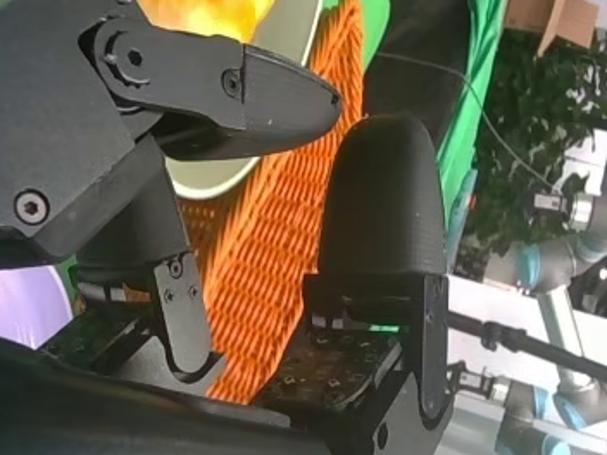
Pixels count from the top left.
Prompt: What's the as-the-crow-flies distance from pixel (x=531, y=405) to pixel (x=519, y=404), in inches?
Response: Approximately 1.1 in.

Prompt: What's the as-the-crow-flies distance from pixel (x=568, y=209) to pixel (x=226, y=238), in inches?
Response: Approximately 42.1 in.

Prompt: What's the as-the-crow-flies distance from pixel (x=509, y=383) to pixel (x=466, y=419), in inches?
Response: Approximately 7.0 in.

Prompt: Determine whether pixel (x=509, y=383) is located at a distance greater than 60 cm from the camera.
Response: Yes

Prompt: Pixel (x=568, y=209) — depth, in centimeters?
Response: 124.7 cm or so.

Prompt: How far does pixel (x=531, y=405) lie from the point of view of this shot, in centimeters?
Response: Estimated at 144.9 cm.

